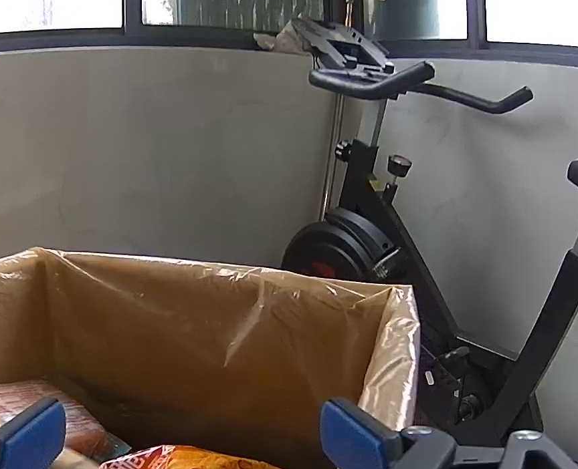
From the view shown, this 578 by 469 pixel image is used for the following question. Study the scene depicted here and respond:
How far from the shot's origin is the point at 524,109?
1.052 m

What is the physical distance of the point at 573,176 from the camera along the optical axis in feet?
2.427

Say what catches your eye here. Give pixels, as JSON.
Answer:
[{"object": "pinkish-red snack pack", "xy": [21, 398]}]

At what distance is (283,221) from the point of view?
1538 mm

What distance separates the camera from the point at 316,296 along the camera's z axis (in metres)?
0.309

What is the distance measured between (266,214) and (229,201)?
0.135 meters

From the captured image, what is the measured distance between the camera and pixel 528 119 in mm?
1047

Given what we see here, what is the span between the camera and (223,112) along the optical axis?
1345 millimetres

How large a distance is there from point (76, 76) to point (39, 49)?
11.5 centimetres

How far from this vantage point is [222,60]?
1.310 meters

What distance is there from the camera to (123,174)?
121.7 cm

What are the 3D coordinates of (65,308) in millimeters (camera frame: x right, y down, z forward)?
(-175, 57, 364)

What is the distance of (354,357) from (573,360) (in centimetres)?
92.9

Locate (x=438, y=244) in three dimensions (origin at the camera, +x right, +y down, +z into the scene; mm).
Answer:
(411, 20, 1331)

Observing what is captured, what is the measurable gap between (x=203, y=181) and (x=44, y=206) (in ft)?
1.426

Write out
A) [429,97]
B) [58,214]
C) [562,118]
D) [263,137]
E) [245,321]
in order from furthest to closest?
[263,137] → [429,97] → [58,214] → [562,118] → [245,321]

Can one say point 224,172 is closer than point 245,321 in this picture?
No

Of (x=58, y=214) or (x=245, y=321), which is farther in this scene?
(x=58, y=214)
